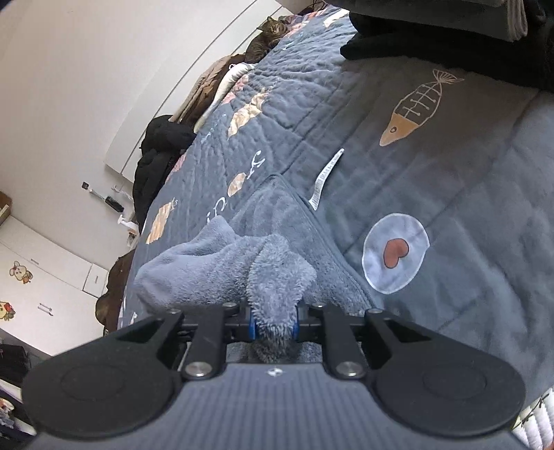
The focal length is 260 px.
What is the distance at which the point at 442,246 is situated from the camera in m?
0.162

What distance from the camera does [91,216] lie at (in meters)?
1.894

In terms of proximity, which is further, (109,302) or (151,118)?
(151,118)

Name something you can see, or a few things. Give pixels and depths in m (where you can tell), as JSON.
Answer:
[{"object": "cat", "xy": [268, 33], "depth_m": 1.136}, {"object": "white headboard", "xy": [157, 102], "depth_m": 1.467}, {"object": "fleece garment", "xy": [221, 270]}, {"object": "bed", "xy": [450, 166], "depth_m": 0.178}]

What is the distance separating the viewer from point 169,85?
1425mm

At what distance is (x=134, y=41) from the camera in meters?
1.197

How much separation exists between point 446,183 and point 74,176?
2.378 m

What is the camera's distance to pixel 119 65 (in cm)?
127.1

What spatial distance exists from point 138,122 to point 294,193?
1704 millimetres

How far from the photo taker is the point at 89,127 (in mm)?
1462

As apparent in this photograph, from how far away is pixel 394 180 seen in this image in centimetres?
22.4

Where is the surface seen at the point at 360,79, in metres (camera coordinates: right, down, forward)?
(0.138, -0.247, 0.345)

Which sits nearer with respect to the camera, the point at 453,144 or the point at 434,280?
the point at 434,280

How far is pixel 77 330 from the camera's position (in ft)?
5.126

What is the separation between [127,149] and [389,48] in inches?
72.84

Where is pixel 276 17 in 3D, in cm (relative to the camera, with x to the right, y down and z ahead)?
(0.9, -143.5, 126.5)

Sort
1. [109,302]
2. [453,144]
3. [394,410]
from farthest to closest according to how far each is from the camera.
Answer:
[109,302] > [453,144] > [394,410]

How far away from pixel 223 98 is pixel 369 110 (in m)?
1.203
